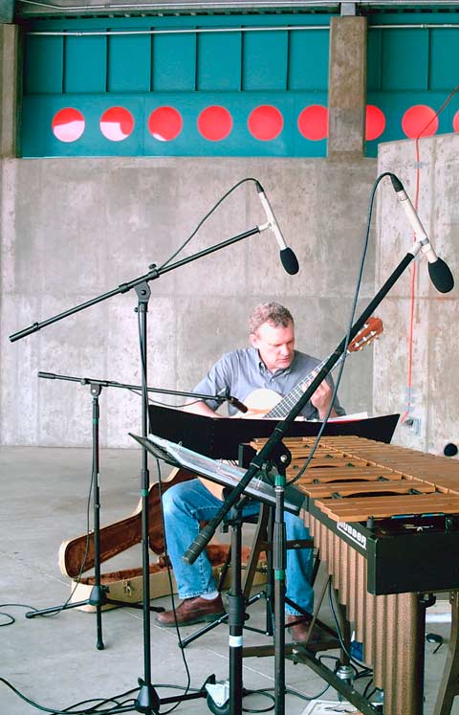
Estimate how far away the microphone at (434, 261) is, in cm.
268.9
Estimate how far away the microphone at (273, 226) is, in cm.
351.6
